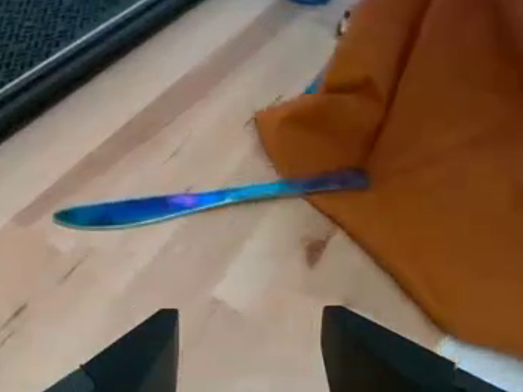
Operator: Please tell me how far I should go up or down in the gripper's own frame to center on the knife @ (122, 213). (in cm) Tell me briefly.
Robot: Move the gripper 3.3 cm down.
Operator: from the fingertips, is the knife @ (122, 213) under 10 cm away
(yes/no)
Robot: no
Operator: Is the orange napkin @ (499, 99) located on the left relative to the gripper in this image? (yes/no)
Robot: no
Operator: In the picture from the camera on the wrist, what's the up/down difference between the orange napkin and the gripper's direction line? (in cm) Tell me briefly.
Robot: Approximately 4.1 cm up.
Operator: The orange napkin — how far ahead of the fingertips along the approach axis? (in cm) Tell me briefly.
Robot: 20.8 cm along the approach axis.
